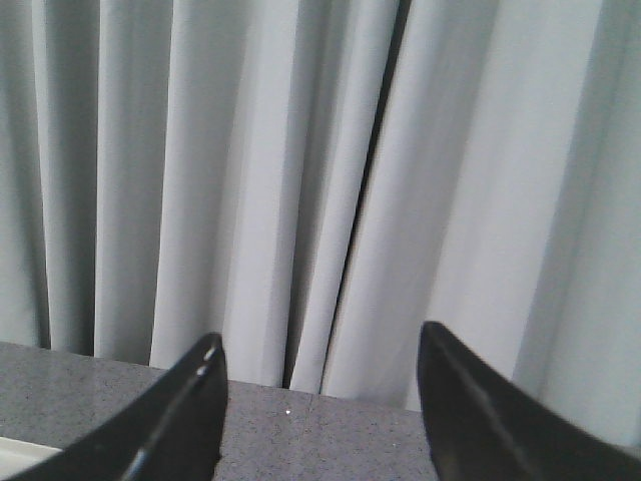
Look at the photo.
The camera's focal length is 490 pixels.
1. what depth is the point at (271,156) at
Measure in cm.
In this image, the depth of the point at (271,156) is roughly 60.0cm.
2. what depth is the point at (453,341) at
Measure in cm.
In this image, the depth of the point at (453,341) is roughly 10.1cm.
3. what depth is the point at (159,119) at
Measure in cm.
In this image, the depth of the point at (159,119) is roughly 65.0cm.
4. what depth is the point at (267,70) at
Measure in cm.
In this image, the depth of the point at (267,70) is roughly 58.7cm.
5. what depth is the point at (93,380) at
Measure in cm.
In this image, the depth of the point at (93,380) is roughly 63.6cm.
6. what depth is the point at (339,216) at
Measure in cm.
In this image, the depth of the point at (339,216) is roughly 61.1cm.
